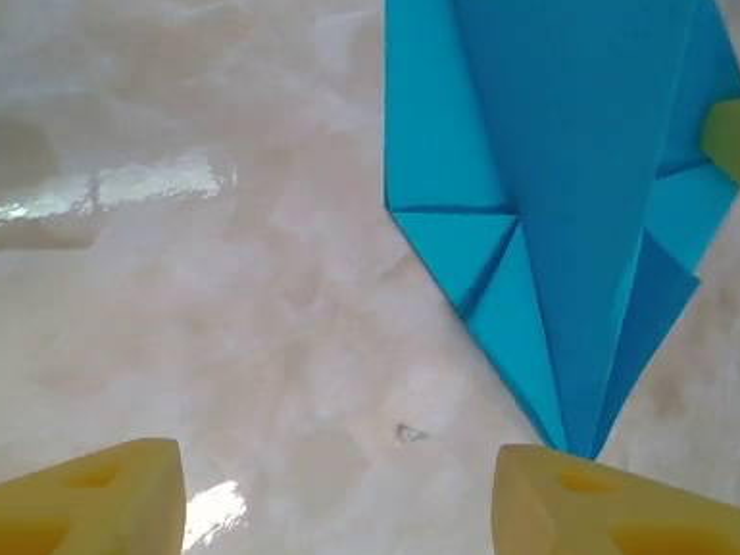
(1) The thin bright blue paper sheet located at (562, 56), relative to the gripper: left side or right side?
Solution: right
(2) How far should the end effector advance along its axis to be level with the thin bright blue paper sheet?
Solution: 4.8 inches
(3) Looking at the wrist camera feed, what's the up/down separation between the thin bright blue paper sheet and the gripper's pointing line?
Solution: 0.8 inches up
